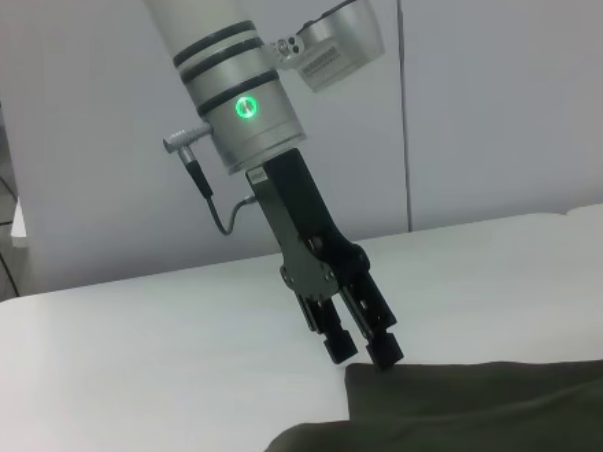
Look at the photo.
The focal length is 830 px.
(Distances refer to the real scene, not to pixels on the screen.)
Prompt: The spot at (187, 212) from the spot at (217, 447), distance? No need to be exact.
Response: Around 37 centimetres.

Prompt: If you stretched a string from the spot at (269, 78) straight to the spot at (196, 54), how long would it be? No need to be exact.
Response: Around 5 centimetres.

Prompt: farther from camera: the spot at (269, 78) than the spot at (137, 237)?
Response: Nope.

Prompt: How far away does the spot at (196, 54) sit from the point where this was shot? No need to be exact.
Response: Around 51 centimetres.

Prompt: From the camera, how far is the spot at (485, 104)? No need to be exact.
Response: Around 89 centimetres.

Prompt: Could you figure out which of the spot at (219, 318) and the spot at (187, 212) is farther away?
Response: The spot at (187, 212).

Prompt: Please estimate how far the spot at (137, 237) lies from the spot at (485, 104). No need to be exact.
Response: Around 39 centimetres.

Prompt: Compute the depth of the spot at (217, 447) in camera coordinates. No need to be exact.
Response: Around 52 centimetres.

